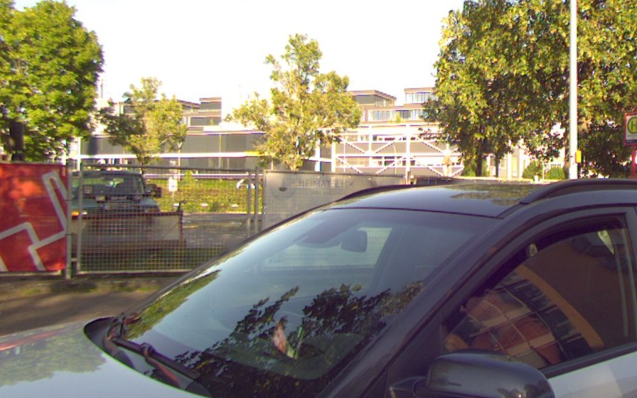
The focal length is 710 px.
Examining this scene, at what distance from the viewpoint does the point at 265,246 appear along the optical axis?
2.55 meters

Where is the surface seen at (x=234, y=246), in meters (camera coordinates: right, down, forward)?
(-0.32, 0.18, 2.83)

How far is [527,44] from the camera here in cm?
1579

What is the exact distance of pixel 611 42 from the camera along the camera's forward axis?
49.3 feet

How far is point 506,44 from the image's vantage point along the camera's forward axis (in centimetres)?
1594

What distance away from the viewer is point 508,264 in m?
3.55

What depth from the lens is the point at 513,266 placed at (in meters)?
3.71

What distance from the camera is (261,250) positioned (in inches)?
101

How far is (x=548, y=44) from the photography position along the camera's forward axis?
1639 centimetres

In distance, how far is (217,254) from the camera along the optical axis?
2.84 metres
